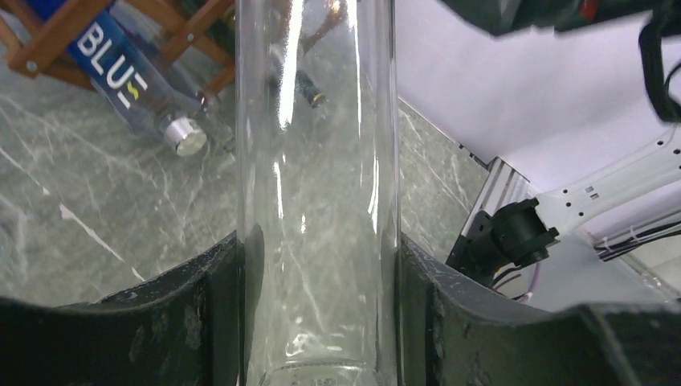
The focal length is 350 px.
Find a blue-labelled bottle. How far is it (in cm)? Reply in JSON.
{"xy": [128, 80], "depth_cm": 32.5}
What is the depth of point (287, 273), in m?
0.113
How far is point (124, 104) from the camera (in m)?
0.325
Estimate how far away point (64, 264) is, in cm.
36.8
